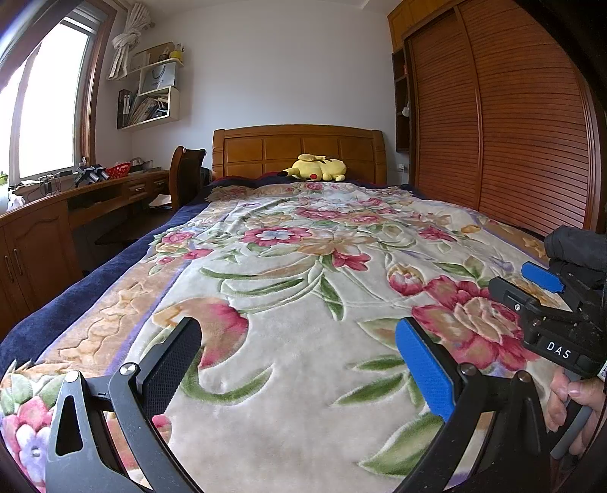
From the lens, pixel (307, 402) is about 199 millimeters away.
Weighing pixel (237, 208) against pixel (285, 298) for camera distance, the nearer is pixel (285, 298).
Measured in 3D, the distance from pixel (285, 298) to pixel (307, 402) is 192 millimeters.
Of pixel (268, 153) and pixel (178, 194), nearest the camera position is pixel (178, 194).
